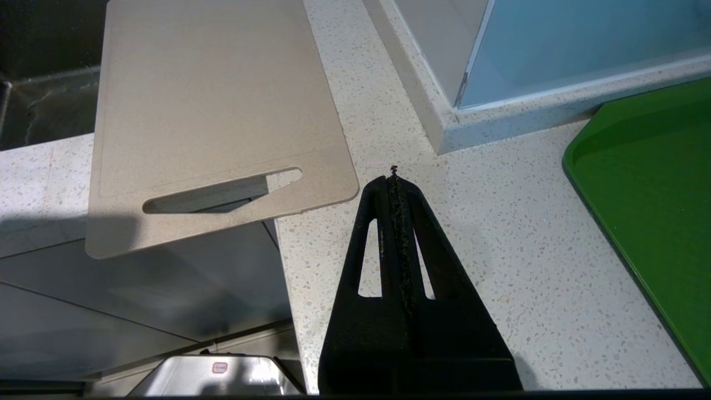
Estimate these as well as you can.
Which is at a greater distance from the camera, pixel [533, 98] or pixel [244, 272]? Pixel [244, 272]
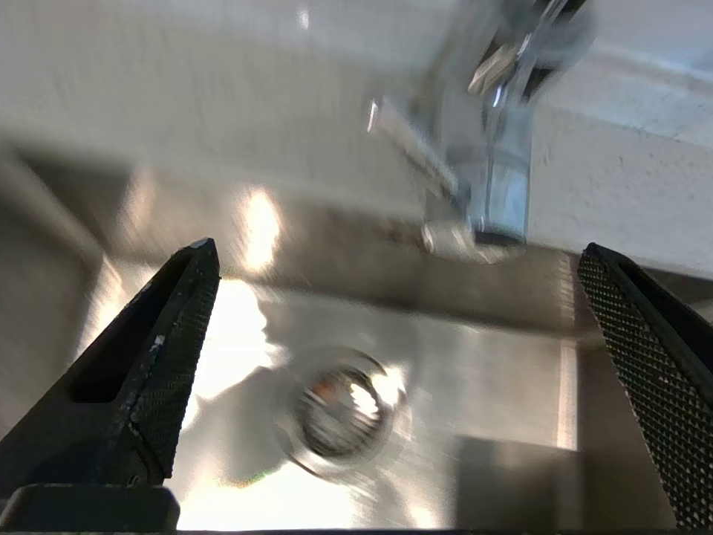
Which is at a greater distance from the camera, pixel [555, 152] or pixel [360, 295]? Pixel [360, 295]
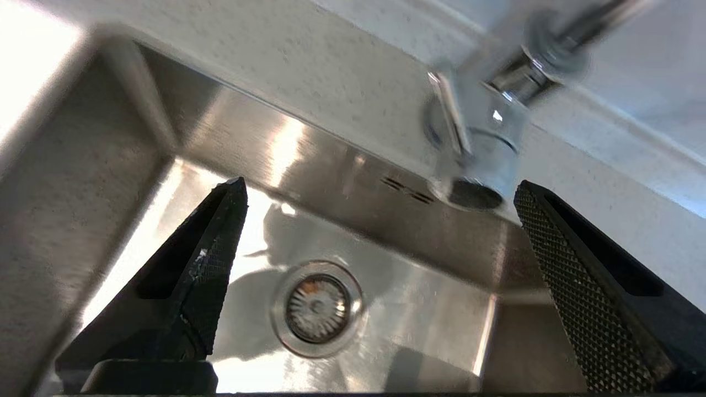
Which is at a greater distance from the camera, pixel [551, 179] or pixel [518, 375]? Pixel [518, 375]
